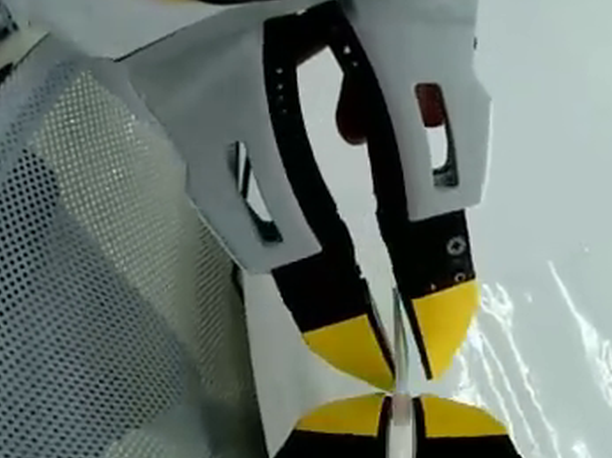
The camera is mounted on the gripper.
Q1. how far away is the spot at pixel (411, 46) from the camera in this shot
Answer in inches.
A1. 2.9 in.

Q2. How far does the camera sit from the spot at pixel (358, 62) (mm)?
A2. 82 mm.

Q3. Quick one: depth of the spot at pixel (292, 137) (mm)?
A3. 93 mm.

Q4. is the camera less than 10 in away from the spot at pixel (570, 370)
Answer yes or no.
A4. Yes.

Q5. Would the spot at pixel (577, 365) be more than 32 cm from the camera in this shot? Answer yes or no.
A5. No.

